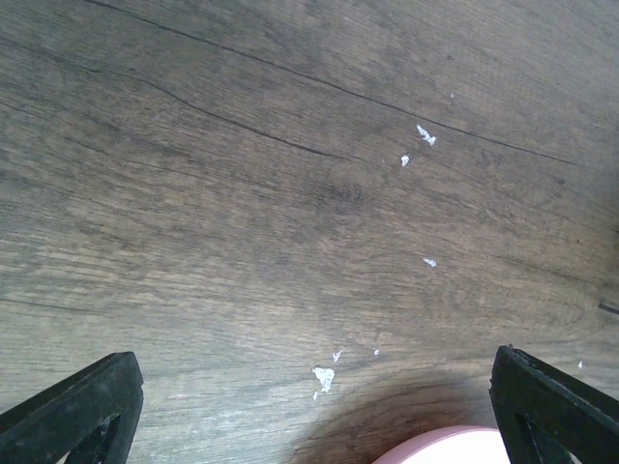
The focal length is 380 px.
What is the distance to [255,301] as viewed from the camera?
17.5 centimetres

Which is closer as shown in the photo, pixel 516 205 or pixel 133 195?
pixel 133 195

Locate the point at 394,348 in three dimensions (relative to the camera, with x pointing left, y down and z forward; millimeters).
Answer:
(-45, 64, 213)

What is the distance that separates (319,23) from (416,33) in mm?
56

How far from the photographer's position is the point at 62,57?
0.13m

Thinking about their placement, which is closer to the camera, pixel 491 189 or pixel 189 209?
pixel 189 209

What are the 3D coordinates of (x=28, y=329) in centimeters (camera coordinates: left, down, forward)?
(10.6, 3.5, 13.9)

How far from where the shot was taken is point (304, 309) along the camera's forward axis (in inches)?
7.33

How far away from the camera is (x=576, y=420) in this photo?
65 millimetres

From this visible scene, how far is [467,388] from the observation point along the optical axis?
24.2 cm

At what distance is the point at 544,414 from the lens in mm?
73

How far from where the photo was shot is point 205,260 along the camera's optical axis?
0.537ft

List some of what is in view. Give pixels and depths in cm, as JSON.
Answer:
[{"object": "tabletop", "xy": [241, 193], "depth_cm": 16.7}, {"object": "table", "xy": [291, 193], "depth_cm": 17.7}]

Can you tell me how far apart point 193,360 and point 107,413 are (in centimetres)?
8.8

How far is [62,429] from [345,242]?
14.3 centimetres

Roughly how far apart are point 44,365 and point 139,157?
0.287ft

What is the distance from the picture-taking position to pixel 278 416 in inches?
7.36
